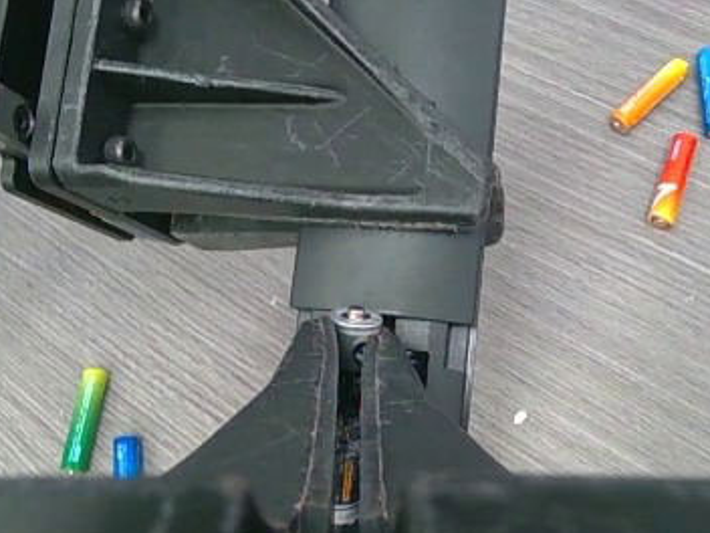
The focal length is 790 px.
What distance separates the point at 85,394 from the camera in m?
0.328

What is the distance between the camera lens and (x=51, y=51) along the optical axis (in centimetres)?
15.3

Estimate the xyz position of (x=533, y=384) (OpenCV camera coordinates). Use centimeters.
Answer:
(6.9, 4.6, 30.7)

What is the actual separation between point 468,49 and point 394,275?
0.049m

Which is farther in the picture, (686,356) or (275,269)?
(275,269)

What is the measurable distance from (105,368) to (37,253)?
7.2 centimetres

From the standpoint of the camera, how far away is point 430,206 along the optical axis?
0.482 feet

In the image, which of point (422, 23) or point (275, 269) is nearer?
point (422, 23)

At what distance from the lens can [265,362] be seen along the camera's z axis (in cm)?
32.9

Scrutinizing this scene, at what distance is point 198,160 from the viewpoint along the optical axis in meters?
0.158

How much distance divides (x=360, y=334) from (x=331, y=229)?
0.025m

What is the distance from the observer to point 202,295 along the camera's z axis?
1.139 ft

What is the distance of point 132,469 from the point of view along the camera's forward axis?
1.027 ft

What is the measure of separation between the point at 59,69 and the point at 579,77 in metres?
0.266

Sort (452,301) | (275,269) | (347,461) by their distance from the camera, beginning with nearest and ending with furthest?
1. (347,461)
2. (452,301)
3. (275,269)

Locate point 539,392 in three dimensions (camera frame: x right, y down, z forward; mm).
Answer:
(71, 49, 305)

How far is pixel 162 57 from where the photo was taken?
0.164 meters
